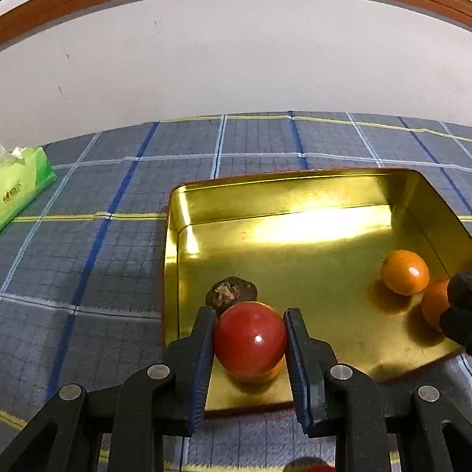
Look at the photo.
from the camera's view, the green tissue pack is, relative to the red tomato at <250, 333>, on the left.
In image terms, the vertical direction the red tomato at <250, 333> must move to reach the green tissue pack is up.
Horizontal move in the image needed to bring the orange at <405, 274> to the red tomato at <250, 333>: left.
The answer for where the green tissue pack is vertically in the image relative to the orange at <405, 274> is up.
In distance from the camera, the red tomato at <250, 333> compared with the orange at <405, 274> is closer.
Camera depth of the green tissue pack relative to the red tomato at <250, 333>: farther.
